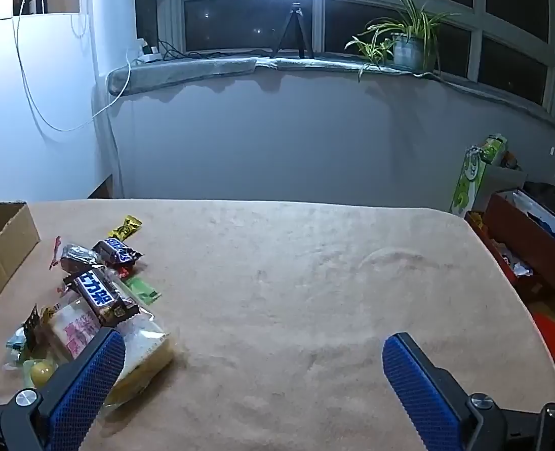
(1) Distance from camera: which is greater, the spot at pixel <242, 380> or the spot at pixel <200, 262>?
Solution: The spot at pixel <200, 262>.
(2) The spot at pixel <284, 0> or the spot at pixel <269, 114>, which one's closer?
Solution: The spot at pixel <269, 114>.
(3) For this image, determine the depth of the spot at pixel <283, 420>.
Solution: 19.9 cm.
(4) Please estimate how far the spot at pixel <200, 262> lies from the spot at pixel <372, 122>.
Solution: 66.0 cm.
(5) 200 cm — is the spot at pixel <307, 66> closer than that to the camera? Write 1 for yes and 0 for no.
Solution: 1
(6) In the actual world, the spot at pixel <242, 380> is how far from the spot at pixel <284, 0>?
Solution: 157.8 cm.
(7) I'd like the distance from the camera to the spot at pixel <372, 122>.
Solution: 80.2 cm.
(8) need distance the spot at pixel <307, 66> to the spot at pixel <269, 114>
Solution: 16.5 cm.
